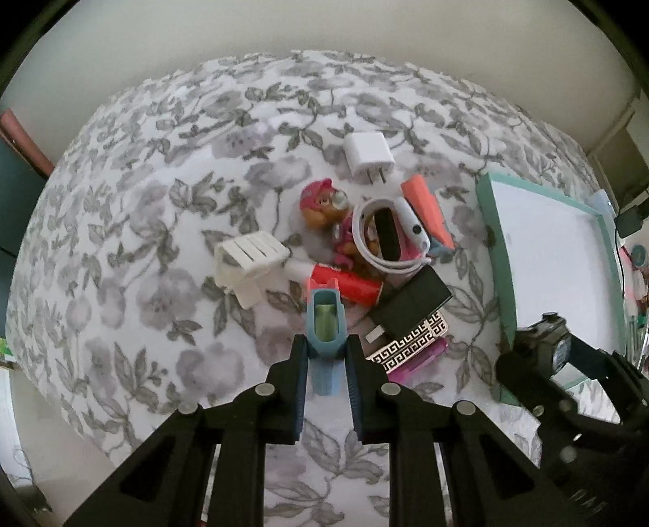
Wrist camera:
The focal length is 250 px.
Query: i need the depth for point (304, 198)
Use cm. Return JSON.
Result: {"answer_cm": 19.0}
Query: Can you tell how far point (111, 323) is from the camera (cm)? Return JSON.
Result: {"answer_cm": 18.8}
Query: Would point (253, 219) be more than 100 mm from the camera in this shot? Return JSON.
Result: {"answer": true}
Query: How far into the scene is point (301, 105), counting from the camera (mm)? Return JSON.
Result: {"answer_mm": 262}
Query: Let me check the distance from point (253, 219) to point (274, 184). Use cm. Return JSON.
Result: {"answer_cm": 4.2}
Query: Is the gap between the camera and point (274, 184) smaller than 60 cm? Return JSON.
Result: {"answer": true}
